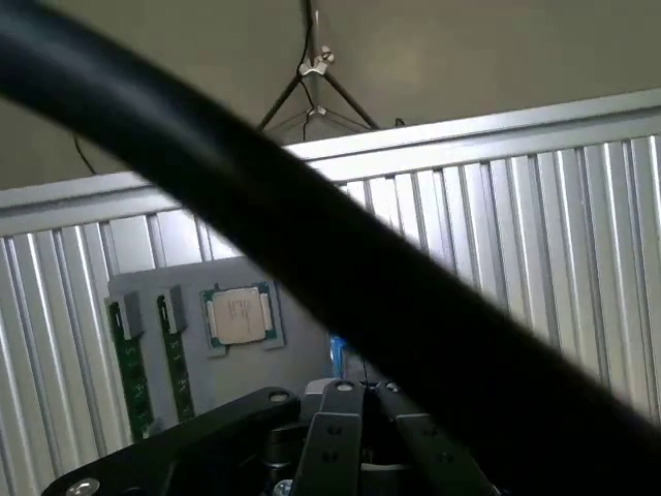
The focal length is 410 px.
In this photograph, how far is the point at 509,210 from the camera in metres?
0.340

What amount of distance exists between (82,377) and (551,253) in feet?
1.347

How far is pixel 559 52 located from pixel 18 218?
4.588ft

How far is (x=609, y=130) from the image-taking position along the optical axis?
34.0 centimetres

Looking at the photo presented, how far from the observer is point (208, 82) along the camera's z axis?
1.172m

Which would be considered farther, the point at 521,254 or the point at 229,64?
the point at 229,64

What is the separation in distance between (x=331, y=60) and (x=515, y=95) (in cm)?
69.4

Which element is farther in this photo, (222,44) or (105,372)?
(222,44)

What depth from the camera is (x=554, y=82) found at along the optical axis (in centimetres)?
119.7

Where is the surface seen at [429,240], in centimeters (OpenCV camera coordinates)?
(8.3, -1.0, 34.0)

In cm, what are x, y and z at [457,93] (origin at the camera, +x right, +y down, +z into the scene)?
(37.6, -47.1, 119.9)

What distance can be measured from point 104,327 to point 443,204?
0.302 meters

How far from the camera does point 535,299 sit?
13.54 inches

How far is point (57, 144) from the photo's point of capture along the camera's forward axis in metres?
1.169

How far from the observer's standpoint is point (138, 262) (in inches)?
13.16

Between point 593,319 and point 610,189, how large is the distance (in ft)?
0.368

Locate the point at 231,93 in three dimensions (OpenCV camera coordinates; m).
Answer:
(-0.284, -0.460, 1.172)

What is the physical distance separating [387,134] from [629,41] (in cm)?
131.1

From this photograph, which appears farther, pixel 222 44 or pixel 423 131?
pixel 222 44

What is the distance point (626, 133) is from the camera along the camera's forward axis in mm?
340

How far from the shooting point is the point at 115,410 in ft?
1.123
